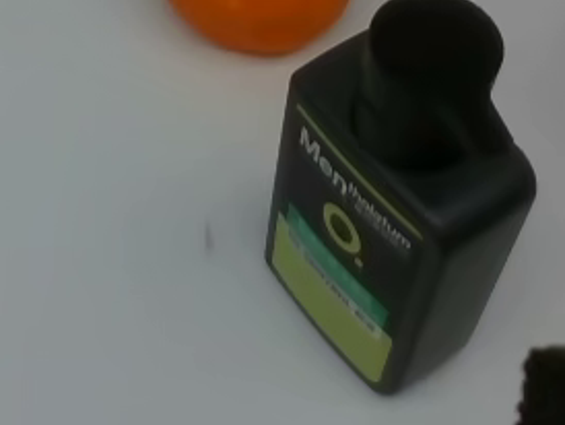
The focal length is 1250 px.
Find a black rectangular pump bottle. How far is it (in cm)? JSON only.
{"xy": [405, 184], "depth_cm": 31.5}
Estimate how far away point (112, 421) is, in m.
0.38
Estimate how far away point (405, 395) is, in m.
0.39
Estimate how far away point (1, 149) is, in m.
0.44
